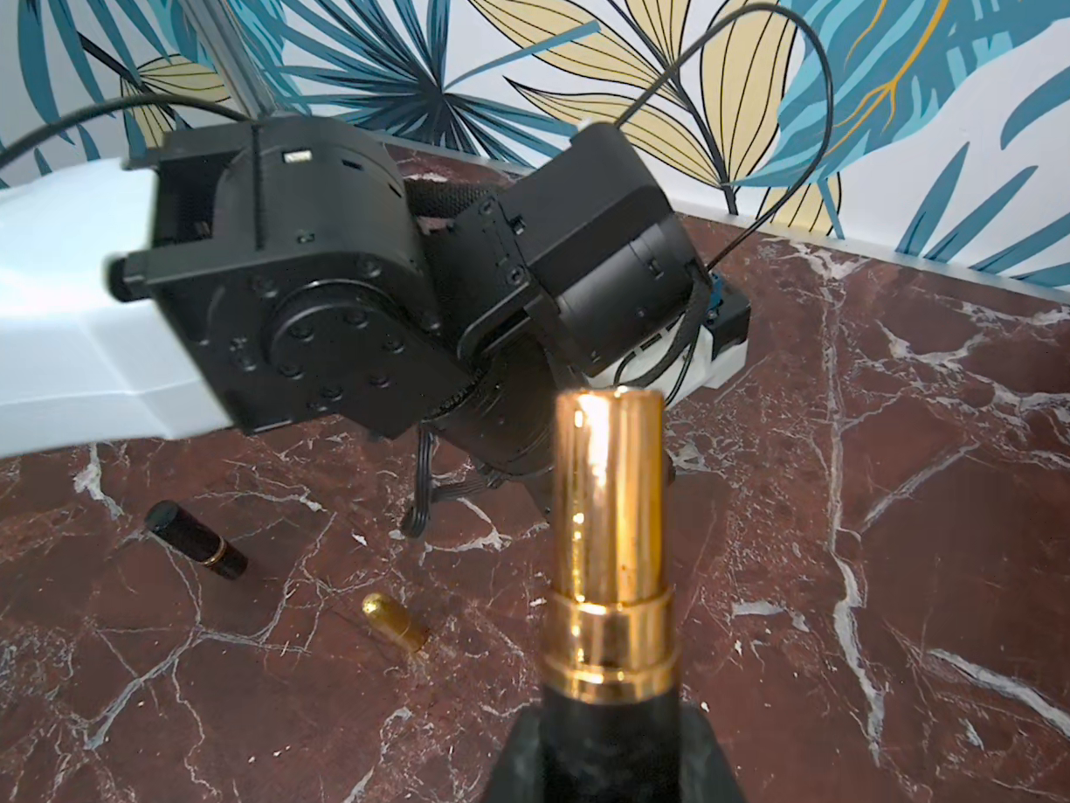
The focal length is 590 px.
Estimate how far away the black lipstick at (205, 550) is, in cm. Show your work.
Real size: about 7.9 cm
Opposite edges: (150, 508), (240, 576)
Size in pixels = sqrt((240 - 150)^2 + (576 - 508)^2) = 113 px
Distance = focal length * real size / size in pixels = 590 * 7.9 / 113 = 41.2 cm
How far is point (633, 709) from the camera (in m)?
0.077
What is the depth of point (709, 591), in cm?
39.9
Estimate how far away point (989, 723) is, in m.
0.345
